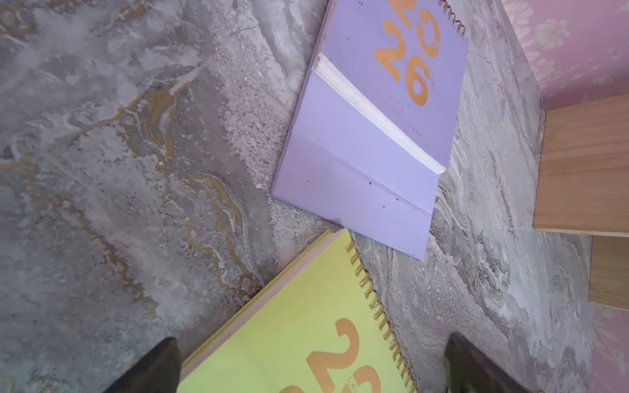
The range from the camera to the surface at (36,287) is 10 cm.
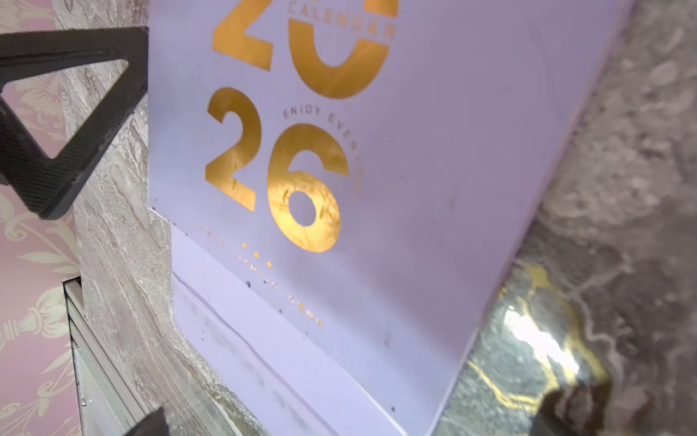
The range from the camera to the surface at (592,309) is 8 cm.
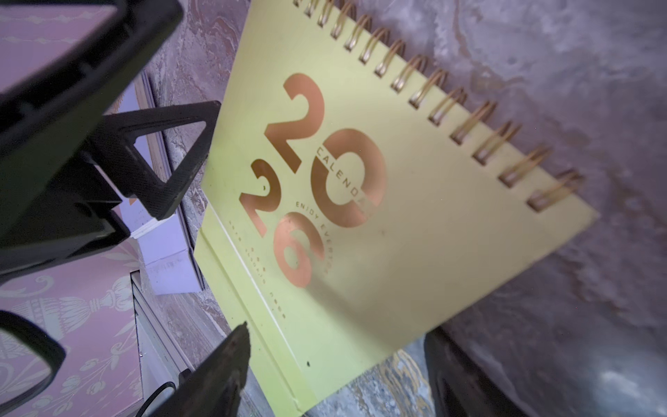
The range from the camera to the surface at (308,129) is 10 cm.
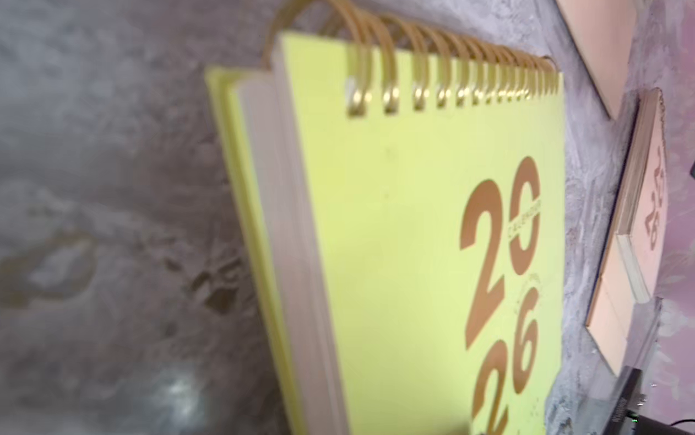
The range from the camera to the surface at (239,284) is 7 cm.
